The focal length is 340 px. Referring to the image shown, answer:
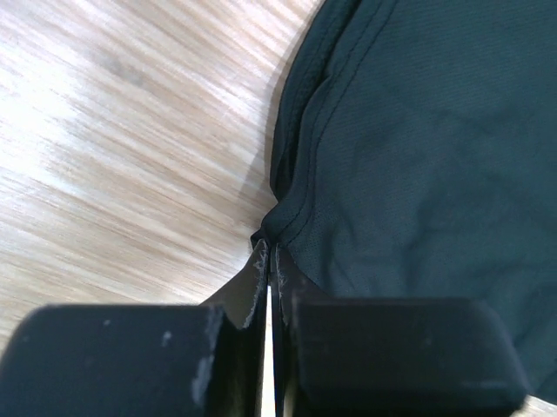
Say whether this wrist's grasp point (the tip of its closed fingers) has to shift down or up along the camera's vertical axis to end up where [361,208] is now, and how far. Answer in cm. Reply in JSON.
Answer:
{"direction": "up", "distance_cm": 1.9}

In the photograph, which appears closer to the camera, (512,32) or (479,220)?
(512,32)

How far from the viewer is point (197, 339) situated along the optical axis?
3.2 cm

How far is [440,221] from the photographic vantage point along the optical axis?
7.20 inches

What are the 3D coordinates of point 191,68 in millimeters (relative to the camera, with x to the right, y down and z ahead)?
(-34, -55, 131)

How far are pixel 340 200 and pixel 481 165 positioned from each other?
0.269 ft

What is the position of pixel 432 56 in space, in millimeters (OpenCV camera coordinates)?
(70, -71, 155)

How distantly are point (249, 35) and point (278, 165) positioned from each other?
2.07 inches

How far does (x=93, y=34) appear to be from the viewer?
12.0 centimetres

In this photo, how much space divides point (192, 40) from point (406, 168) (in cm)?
11.2

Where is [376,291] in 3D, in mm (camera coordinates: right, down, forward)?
(52, 43, 183)

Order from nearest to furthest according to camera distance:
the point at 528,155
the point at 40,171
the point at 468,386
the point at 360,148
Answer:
1. the point at 468,386
2. the point at 40,171
3. the point at 360,148
4. the point at 528,155

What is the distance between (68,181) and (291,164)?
0.294ft

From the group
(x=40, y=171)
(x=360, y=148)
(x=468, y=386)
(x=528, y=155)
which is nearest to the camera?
(x=468, y=386)

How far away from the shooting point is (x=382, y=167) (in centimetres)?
16.6

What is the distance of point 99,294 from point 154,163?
0.064m

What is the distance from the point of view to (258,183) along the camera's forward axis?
15.2 centimetres

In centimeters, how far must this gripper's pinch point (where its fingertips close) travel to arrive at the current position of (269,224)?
1.2

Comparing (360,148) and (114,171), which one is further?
(360,148)

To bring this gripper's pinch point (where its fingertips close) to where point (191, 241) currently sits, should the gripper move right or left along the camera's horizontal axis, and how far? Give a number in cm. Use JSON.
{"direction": "left", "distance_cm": 3.6}

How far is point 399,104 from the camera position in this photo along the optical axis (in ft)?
0.523

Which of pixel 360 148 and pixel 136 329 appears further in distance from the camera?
pixel 360 148

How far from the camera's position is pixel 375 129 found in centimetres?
15.9

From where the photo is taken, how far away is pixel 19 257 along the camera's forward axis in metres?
0.136

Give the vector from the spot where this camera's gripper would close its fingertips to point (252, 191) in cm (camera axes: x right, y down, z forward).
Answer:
(-0.8, -2.7, 0.4)

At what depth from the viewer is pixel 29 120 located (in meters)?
0.123

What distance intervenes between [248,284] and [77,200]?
8.5cm
